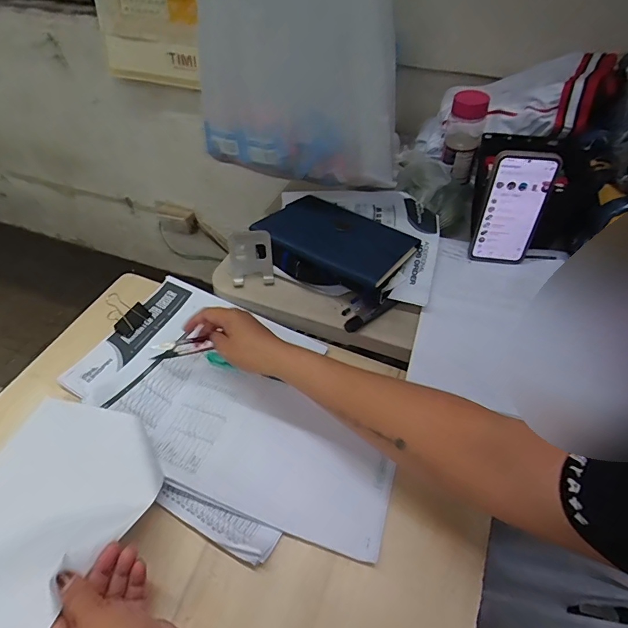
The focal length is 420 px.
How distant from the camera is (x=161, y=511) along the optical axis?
0.441 metres

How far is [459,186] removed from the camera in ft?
2.356

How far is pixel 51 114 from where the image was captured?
52.55 inches

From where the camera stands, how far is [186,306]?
24.61 inches

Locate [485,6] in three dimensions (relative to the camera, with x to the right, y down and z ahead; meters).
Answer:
(0.291, -0.523, 0.709)

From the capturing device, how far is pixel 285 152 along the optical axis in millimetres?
609

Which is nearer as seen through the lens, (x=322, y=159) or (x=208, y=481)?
(x=208, y=481)

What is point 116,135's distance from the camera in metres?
1.307

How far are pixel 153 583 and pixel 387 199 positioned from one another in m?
0.573

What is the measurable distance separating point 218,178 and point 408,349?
3.113 ft

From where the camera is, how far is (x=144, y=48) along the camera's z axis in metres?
1.051

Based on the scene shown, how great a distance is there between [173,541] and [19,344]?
1409mm

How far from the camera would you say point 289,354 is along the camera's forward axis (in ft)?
1.492

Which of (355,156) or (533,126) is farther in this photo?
(533,126)

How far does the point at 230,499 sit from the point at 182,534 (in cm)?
5.8

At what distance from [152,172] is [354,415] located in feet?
4.084

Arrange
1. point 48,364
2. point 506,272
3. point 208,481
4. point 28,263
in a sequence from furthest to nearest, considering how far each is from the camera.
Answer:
1. point 28,263
2. point 506,272
3. point 48,364
4. point 208,481

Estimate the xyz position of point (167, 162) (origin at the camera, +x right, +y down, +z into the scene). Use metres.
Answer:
(-0.459, -0.476, 1.310)

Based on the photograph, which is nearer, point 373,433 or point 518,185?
point 373,433

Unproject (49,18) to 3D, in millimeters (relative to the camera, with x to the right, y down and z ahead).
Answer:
(-688, -769, 1086)

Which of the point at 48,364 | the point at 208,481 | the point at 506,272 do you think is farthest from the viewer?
the point at 506,272

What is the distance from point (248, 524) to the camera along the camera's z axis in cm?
43.8

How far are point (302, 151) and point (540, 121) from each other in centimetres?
40.6
